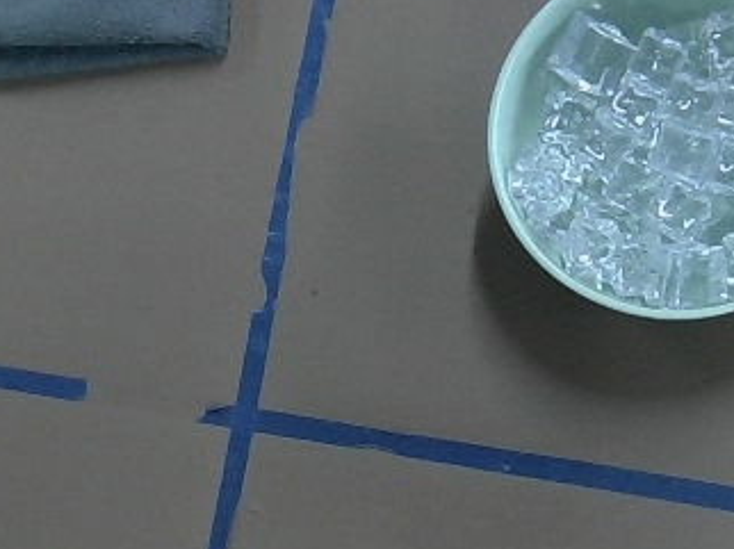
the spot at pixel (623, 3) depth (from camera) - 402 mm
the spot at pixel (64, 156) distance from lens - 488 mm
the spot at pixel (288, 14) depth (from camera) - 478 mm
